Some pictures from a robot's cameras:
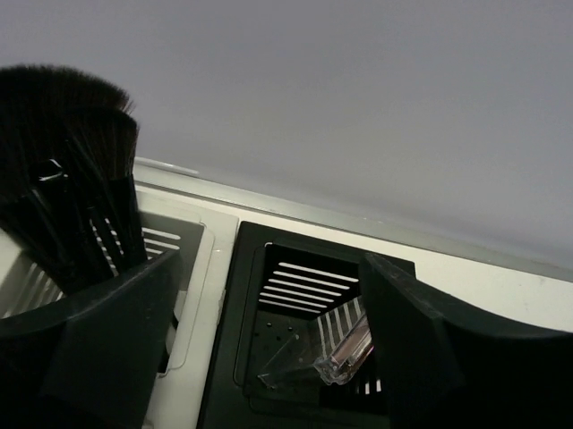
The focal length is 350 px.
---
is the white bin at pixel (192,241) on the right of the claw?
nope
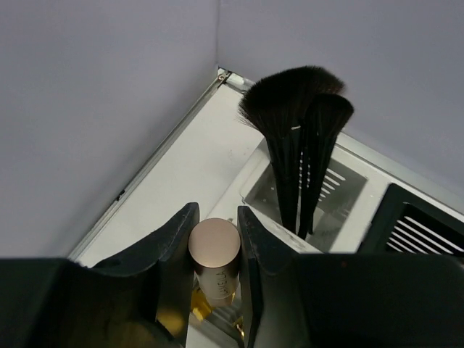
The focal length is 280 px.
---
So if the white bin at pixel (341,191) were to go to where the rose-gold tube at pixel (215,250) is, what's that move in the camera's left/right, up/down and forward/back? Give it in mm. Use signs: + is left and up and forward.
(109, -16, -153)
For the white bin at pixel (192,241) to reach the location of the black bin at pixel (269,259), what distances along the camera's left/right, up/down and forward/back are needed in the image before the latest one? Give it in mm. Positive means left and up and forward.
(-42, -10, 4)
